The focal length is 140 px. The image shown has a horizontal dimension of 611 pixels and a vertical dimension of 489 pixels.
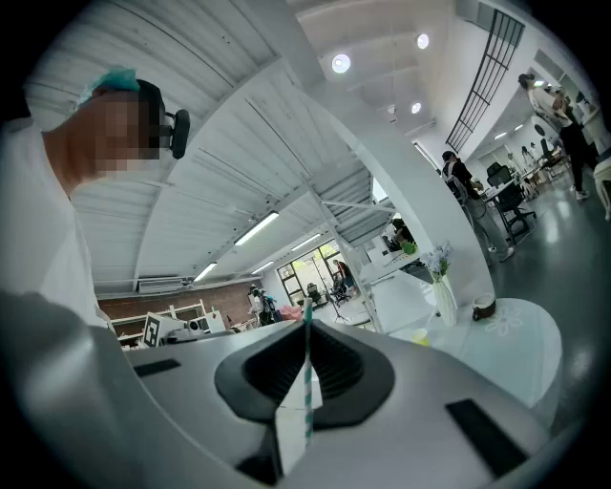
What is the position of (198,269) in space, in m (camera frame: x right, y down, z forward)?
(-3.276, 0.696, 3.714)

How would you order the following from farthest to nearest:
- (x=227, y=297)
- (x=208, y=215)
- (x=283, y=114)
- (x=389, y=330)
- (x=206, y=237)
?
(x=227, y=297) → (x=206, y=237) → (x=208, y=215) → (x=283, y=114) → (x=389, y=330)

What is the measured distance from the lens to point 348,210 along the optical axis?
192.8 centimetres

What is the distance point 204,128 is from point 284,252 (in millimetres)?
4210

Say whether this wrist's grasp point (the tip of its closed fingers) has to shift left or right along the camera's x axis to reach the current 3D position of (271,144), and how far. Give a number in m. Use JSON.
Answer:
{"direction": "left", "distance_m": 0.458}

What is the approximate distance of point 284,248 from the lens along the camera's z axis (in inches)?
183.41

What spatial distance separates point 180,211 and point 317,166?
239.4cm

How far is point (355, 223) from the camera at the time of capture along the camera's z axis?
1.127 m

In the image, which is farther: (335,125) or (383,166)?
(335,125)

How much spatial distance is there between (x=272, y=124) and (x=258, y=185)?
1.014 m

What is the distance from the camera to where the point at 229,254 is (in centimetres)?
381.3

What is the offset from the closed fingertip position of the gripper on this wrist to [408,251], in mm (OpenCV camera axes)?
(728, -18, 801)

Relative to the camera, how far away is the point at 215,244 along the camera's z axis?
122.55 inches

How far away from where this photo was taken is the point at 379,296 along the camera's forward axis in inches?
64.80

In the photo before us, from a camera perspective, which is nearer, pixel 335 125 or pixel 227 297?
pixel 335 125

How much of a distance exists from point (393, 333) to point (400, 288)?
0.839 metres

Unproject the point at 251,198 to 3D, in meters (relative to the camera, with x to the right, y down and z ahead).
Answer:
(-0.984, -0.862, 2.395)

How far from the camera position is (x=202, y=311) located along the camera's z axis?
3698mm

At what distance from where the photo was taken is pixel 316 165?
2.324m

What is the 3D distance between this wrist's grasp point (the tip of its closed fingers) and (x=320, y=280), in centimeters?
500.9

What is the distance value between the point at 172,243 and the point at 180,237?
0.255m

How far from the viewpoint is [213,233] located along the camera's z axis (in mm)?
2728

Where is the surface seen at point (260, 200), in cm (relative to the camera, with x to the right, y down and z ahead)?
(-87.0, -86.7, 253.9)

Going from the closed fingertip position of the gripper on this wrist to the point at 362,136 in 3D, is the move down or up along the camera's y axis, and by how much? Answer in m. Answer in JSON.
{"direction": "up", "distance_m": 0.719}

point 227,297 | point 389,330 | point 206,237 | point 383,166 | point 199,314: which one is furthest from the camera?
point 227,297

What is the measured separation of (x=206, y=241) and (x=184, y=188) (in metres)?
1.548

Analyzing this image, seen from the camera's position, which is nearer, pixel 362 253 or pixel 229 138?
pixel 229 138
